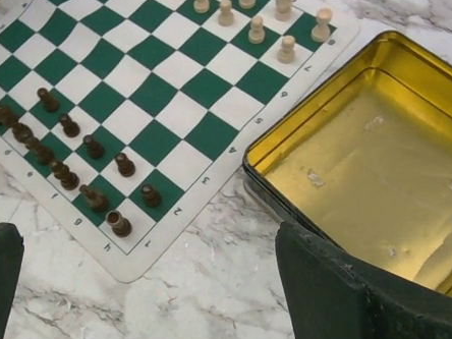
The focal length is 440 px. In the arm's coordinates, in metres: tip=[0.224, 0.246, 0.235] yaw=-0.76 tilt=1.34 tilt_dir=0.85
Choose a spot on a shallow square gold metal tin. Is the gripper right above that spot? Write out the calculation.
Shallow square gold metal tin: pixel (412, 168)
Spot straight below the gripper: (207, 325)
Offset right in the image ≈ 0.175 m
Offset up in the image ≈ 0.117 m
Image right, in the arm's axes = (cos(yaw), sin(yaw)) = (cos(-0.76), sin(-0.76)) = (0.725, -0.689)
Image up, in the arm's axes = (-sin(yaw), cos(yaw)) = (0.689, 0.725)
Move = offset right × image right + offset up × image up = 0.175 × (0.725, -0.689) + 0.117 × (0.689, 0.725) = (0.207, -0.036) m
Target = tip + move = (0.224, 0.246) + (0.207, -0.036) = (0.431, 0.210) m
Length of the move = √(0.207² + (-0.036)²) = 0.210 m
Lined up (within 0.02 m)? 0.210 ≥ 0.02, so no
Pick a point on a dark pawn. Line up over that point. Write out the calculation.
Dark pawn: pixel (152, 199)
Spot straight below the gripper: (207, 325)
Offset right in the image ≈ -0.041 m
Offset up in the image ≈ 0.103 m
Image right, in the arm's axes = (cos(yaw), sin(yaw)) = (cos(-0.76), sin(-0.76)) = (0.725, -0.689)
Image up, in the arm's axes = (-sin(yaw), cos(yaw)) = (0.689, 0.725)
Move = offset right × image right + offset up × image up = -0.041 × (0.725, -0.689) + 0.103 × (0.689, 0.725) = (0.041, 0.103) m
Target = tip + move = (0.224, 0.246) + (0.041, 0.103) = (0.265, 0.349) m
Length of the move = √(0.041² + 0.103²) = 0.111 m
Lined up to begin with (within 0.02 m)? 0.111 ≥ 0.02, so no
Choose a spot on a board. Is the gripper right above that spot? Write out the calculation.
Board: pixel (161, 79)
Spot straight below the gripper: (207, 325)
Offset right in the image ≈ -0.033 m
Offset up in the image ≈ 0.231 m
Image right, in the arm's axes = (cos(yaw), sin(yaw)) = (cos(-0.76), sin(-0.76)) = (0.725, -0.689)
Image up, in the arm's axes = (-sin(yaw), cos(yaw)) = (0.689, 0.725)
Move = offset right × image right + offset up × image up = -0.033 × (0.725, -0.689) + 0.231 × (0.689, 0.725) = (0.135, 0.190) m
Target = tip + move = (0.224, 0.246) + (0.135, 0.190) = (0.359, 0.436) m
Length of the move = √(0.135² + 0.190²) = 0.233 m
Lined up (within 0.02 m)? 0.233 ≥ 0.02, so no
